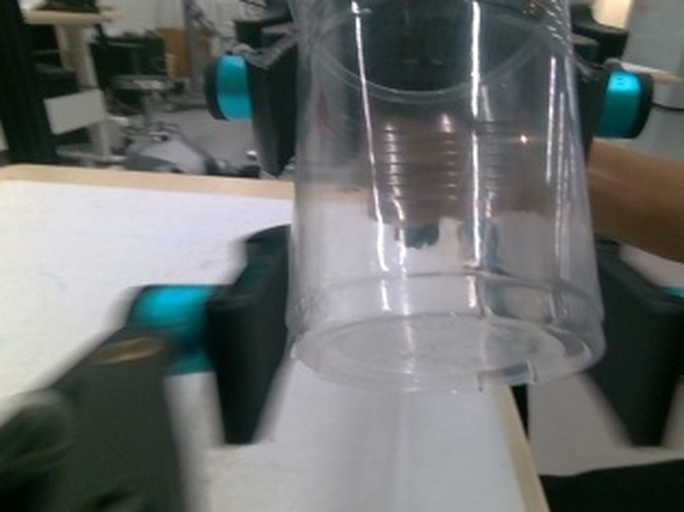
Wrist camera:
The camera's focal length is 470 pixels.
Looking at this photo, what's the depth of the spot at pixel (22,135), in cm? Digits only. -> 122.4
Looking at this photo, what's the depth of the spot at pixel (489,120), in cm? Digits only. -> 7.7
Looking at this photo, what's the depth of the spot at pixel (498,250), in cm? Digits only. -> 7.2
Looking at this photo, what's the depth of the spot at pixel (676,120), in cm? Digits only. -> 440.2
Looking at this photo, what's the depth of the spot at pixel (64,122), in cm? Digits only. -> 223.3
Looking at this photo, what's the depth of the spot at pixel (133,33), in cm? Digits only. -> 359.7
